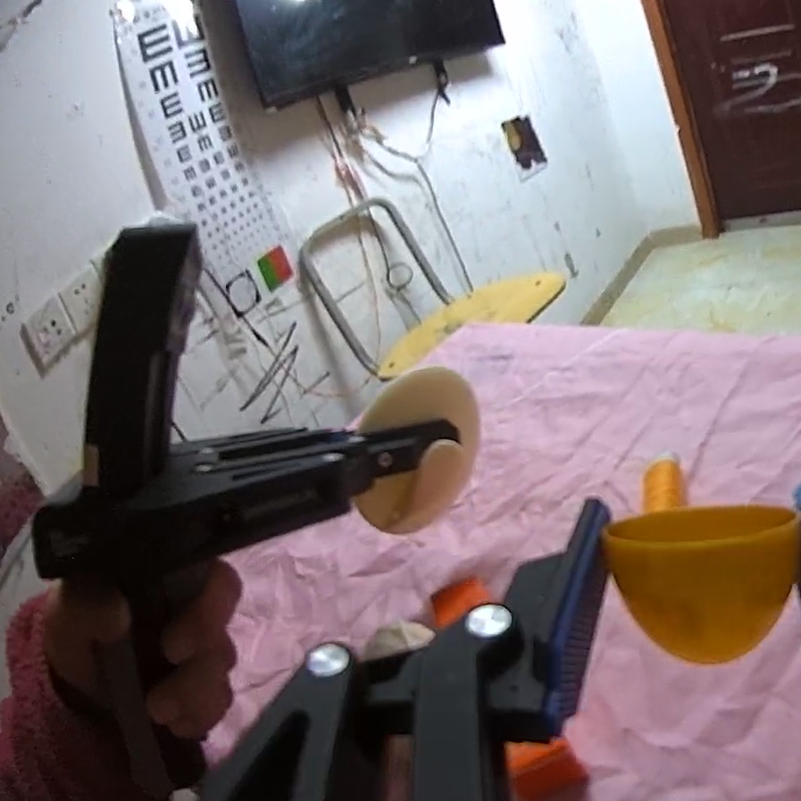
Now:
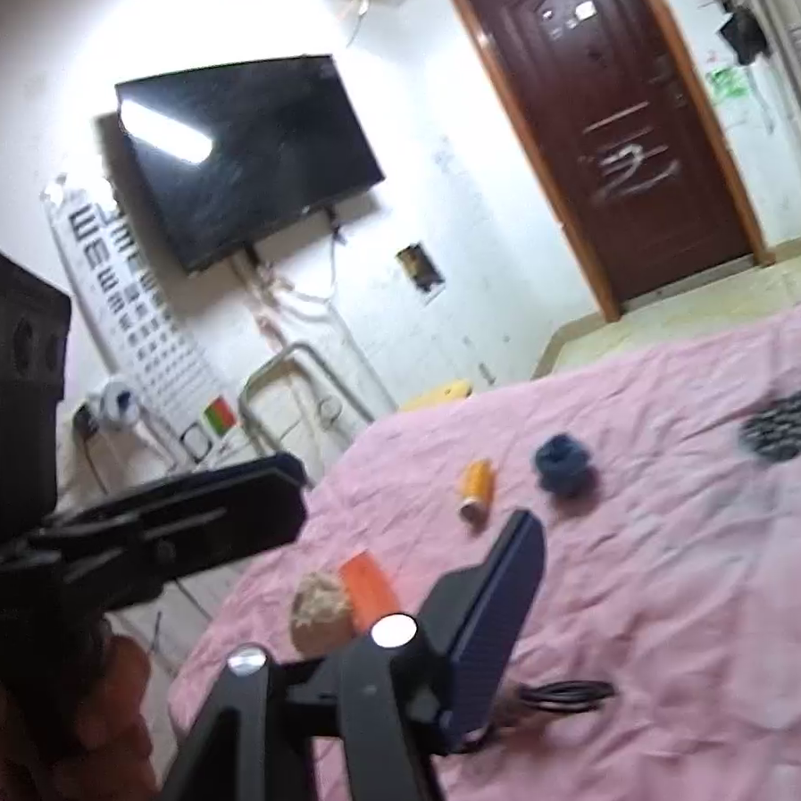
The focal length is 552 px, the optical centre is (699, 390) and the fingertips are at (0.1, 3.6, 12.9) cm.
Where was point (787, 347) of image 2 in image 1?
out of view
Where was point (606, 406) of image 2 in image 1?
out of view
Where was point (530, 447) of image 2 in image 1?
[747, 455]
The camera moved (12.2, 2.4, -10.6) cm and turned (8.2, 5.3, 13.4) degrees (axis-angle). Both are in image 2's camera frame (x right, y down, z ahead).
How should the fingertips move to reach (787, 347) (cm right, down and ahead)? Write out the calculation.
Same point in image 1: out of view, so can't triangulate
Depth ≈ 33.4 cm
Right of the camera = (x − centre x) × depth ÷ focal length = (787 − 699) × 33.4 ÷ 552 = 5.3 cm
Down from the camera = (y − centre y) × depth ÷ focal length = (347 − 390) × 33.4 ÷ 552 = -2.6 cm
Offset = (right, down, depth) − fingertips = (5.3, -2.6, 33.4) − (0.1, 3.6, 12.9) = (5.2, -6.2, 20.5) cm
Would the fingertips close on that exact spot? no
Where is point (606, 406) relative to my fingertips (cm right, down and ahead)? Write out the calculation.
Same point in image 1: out of view, so can't triangulate
Depth ≈ 36.0 cm
Right of the camera = (x − centre x) × depth ÷ focal length = (606 − 699) × 36.0 ÷ 552 = -6.1 cm
Down from the camera = (y − centre y) × depth ÷ focal length = (406 − 390) × 36.0 ÷ 552 = 1.0 cm
Offset = (right, down, depth) − fingertips = (-6.1, 1.0, 36.0) − (0.1, 3.6, 12.9) = (-6.2, -2.6, 23.1) cm
Would the fingertips close on that exact spot? no
